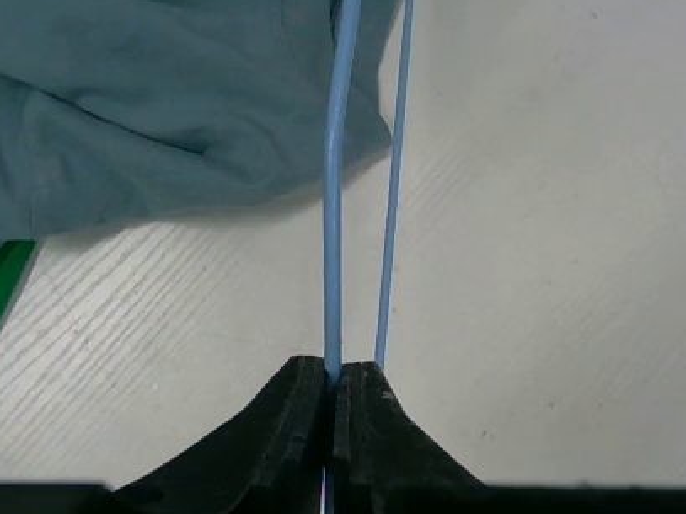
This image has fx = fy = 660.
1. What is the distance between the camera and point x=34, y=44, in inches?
Point x=34, y=44 sits about 10.9 inches away.
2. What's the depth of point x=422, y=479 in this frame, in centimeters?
Maybe 7.7 centimeters.
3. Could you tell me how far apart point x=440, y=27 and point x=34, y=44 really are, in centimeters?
It comes to 18.7 centimeters.
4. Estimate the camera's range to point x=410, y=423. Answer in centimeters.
The camera is 9.9 centimeters from point x=410, y=423.
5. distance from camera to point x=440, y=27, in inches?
It's 13.2 inches away.
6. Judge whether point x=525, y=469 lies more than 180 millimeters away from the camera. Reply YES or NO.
YES
